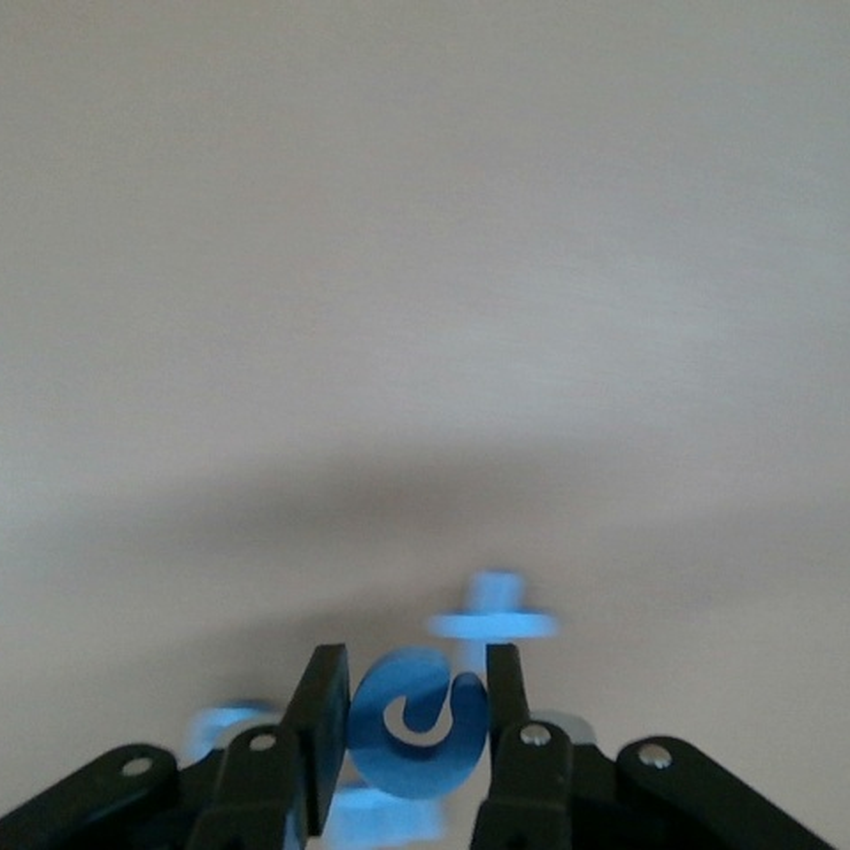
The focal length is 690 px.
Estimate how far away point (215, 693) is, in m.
0.253
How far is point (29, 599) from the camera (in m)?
0.254
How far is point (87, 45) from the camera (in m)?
0.246
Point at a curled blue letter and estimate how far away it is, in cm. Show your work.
Pixel: (411, 771)
Edges: (384, 791), (447, 666)
Size in pixels = sqrt((447 - 384)^2 + (791 - 666)^2) = 140 px
True size ≈ 2.9 cm
Depth = focal length * true size / size in pixels = 690 * 2.9 / 140 = 14.3 cm
